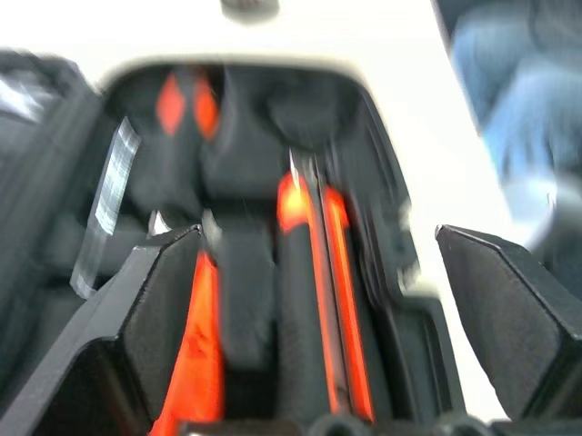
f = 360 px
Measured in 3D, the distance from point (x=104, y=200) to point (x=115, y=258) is 3 cm.
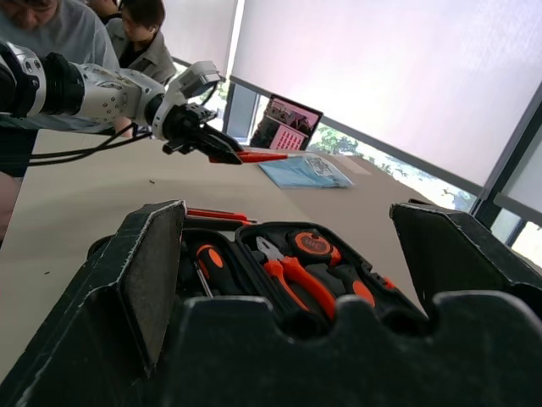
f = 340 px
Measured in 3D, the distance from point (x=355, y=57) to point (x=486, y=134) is 50 cm.
